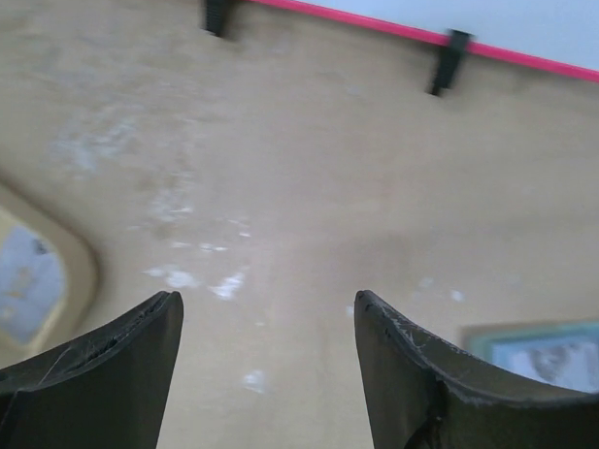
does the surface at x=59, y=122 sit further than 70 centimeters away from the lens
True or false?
False.
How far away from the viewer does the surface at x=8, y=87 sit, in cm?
30.6 centimeters.
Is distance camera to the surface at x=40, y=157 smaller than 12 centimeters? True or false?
False.
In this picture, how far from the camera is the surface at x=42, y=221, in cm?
28.0 centimeters.
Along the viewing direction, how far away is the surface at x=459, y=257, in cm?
27.9 centimeters.
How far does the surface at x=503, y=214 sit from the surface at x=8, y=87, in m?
0.367 meters.
